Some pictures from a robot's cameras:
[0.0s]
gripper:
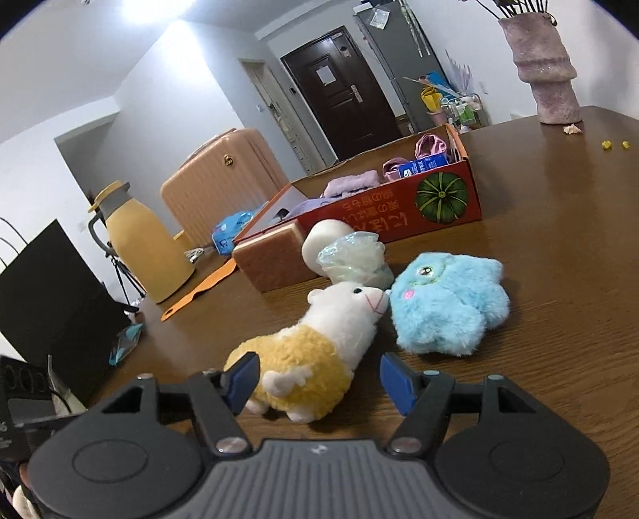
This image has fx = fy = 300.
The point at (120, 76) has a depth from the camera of 215 cm.
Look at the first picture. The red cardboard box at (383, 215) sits 31 cm from the camera.
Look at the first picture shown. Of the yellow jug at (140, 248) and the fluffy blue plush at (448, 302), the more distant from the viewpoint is the yellow jug.
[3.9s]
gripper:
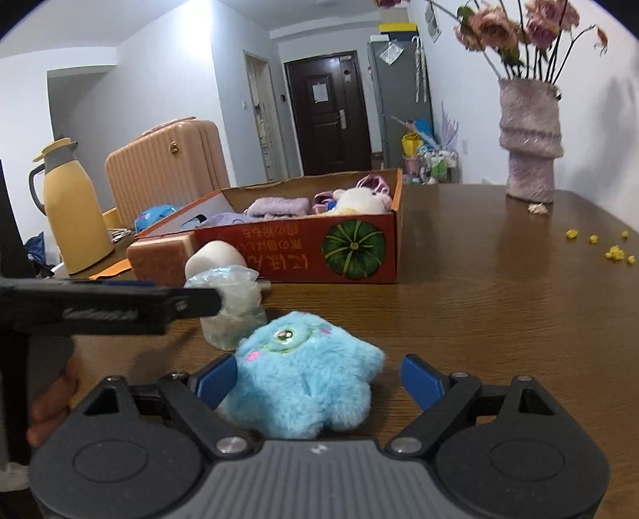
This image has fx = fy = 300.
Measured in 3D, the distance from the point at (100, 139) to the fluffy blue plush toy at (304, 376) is 417 cm.
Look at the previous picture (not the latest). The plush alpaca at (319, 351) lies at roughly 18 cm from the camera.
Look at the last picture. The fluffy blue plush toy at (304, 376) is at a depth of 15 cm.
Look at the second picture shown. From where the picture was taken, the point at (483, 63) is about 89 cm away.
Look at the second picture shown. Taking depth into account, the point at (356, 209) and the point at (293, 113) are 471 cm apart.
